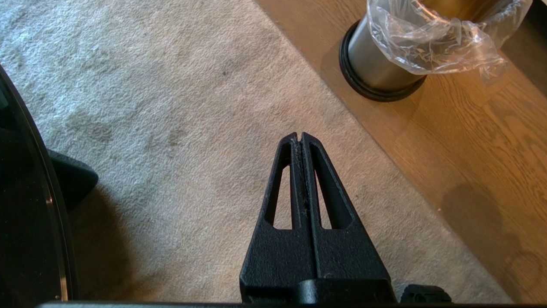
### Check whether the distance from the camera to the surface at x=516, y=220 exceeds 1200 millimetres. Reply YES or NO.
NO.

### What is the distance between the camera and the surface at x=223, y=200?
668 millimetres.

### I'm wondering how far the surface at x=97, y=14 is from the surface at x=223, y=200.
586 millimetres.

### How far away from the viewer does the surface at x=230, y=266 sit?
645 millimetres.

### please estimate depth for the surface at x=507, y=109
714 millimetres.

